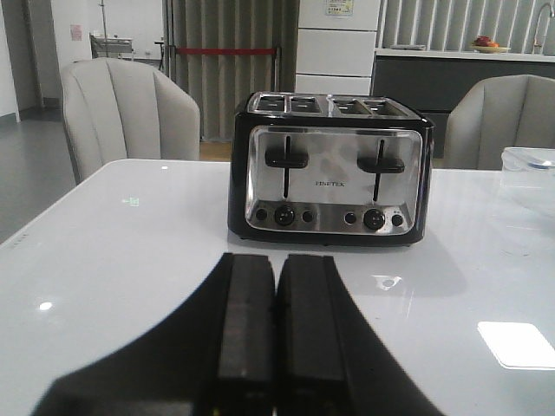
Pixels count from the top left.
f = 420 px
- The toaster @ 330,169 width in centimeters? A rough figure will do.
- 25 centimeters
